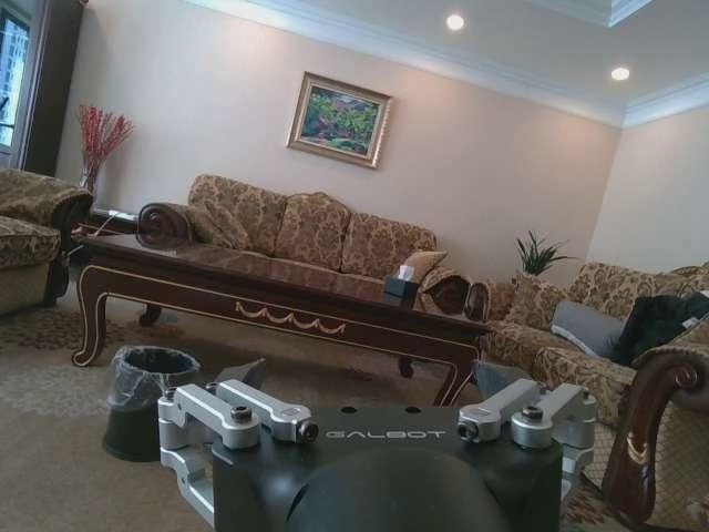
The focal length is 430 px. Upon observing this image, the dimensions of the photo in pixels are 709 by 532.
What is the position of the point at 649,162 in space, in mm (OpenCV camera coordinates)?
(2506, -889, 3584)

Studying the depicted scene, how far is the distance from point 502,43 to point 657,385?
9.707ft

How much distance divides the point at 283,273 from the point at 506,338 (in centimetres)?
125.4

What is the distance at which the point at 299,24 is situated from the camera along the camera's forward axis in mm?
3574

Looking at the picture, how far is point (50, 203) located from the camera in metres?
2.091

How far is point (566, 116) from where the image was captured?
391.4 cm

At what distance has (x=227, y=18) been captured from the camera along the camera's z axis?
3511mm

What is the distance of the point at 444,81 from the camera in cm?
375.7

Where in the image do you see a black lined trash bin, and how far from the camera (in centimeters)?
(145, 400), 117.6 centimeters

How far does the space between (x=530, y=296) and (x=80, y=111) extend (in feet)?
11.405

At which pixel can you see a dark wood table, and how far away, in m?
(278, 300), 1.746 m

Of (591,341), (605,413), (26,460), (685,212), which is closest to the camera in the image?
(26,460)

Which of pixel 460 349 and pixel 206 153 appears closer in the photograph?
pixel 460 349

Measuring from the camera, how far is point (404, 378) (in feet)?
8.338

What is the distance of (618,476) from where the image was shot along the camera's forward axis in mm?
1502

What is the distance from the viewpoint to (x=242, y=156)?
11.963 ft

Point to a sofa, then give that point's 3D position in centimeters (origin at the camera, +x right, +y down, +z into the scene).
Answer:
[300,237], at (-38.6, -24.6, 344.0)

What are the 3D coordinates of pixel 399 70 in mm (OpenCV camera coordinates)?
(427, -1704, 3705)

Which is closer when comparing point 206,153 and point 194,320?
point 194,320

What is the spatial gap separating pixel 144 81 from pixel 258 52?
3.133 ft
